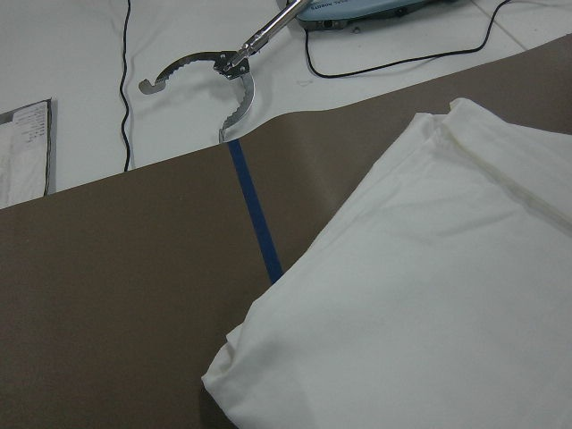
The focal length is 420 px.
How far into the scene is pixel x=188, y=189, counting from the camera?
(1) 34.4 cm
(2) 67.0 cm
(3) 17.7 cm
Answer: (1) 34.4 cm
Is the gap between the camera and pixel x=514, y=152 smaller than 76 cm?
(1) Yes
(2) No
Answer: (1) Yes
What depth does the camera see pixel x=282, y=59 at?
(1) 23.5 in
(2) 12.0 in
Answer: (1) 23.5 in
